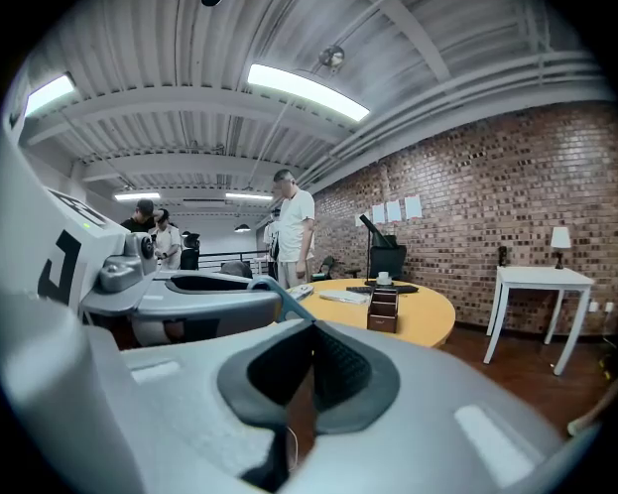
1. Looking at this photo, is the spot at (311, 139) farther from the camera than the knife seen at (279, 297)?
yes
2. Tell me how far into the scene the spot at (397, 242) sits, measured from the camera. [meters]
I'd estimate 1.965 m.
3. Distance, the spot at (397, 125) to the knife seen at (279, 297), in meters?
Just about 2.424 m.
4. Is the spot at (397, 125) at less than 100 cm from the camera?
no
